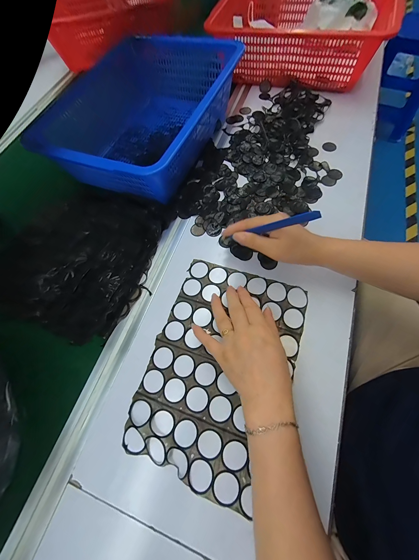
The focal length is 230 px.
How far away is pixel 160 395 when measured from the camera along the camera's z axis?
0.32 m

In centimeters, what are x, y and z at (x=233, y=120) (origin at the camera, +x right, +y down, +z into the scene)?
(5.6, -37.7, 54.8)

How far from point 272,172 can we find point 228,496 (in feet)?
1.70

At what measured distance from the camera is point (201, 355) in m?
0.34

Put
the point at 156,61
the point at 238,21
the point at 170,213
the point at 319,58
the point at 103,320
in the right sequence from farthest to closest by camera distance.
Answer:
the point at 238,21 > the point at 156,61 > the point at 319,58 > the point at 170,213 > the point at 103,320

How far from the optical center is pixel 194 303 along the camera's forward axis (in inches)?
14.65

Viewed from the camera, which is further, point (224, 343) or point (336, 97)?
point (336, 97)

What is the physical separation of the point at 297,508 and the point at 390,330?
357 millimetres

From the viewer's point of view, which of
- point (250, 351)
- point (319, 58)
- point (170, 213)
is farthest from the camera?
point (319, 58)

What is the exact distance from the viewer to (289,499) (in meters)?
0.21

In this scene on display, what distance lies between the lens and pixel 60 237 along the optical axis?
442 mm

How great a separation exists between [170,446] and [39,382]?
264 mm

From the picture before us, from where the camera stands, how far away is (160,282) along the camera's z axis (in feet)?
1.29

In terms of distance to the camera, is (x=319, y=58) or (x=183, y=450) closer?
(x=183, y=450)

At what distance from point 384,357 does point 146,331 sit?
0.42 metres

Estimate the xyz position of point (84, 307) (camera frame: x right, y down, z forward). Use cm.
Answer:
(-20.9, 4.5, 38.8)

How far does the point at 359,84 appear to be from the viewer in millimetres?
525

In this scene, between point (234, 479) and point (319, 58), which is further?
point (319, 58)

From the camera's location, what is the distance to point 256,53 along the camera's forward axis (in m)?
0.52

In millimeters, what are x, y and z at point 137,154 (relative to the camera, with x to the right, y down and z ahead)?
(-166, -288, 534)

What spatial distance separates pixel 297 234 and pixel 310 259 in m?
0.04

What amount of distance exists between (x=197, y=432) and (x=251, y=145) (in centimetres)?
53.7

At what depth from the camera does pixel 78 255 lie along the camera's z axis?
0.42 metres
